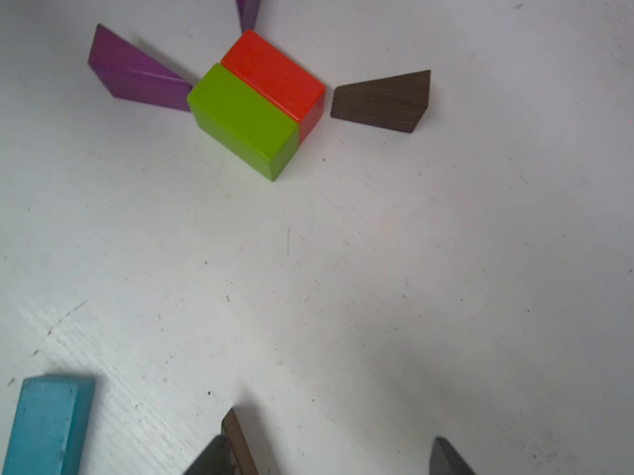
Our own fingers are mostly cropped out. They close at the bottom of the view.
How far from the tips of my gripper is the blue bar at <49, 427>, in centimeters? Leave out the unit.
16.6
Say the move that gets the fingers lined up with the green brick at <236, 114>. Answer in centimeters. Leave out the unit. Positive means right and up.
[-5.2, 7.7]
